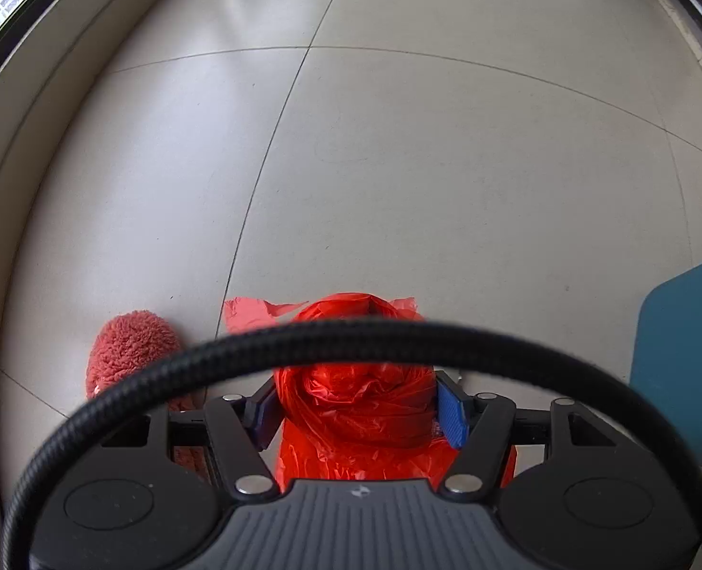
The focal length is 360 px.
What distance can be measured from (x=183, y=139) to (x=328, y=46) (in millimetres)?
235

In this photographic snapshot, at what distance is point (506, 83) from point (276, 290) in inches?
15.29

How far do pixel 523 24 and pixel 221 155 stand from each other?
516 mm

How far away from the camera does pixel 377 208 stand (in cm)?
34.7

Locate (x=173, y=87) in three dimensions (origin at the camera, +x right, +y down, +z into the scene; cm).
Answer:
(-26.8, -29.7, 41.9)

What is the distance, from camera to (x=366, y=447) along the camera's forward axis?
11.6 cm

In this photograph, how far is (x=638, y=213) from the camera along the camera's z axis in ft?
1.066

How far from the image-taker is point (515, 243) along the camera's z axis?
0.330 meters

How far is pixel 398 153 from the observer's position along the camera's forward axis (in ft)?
1.180

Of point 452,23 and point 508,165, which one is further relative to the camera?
point 452,23

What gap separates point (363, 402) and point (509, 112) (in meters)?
0.403

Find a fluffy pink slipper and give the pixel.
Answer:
(129, 349)

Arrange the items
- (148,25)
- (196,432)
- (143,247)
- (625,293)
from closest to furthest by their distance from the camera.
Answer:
(196,432), (625,293), (143,247), (148,25)

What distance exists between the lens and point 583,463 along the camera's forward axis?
0.056 metres

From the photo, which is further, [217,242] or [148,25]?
[148,25]

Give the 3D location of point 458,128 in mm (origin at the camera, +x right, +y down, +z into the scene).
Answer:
(121, -180, 363)

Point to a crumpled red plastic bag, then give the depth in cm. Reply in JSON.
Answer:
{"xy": [357, 396], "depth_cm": 11.3}

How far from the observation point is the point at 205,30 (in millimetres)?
450

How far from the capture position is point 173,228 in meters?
0.360
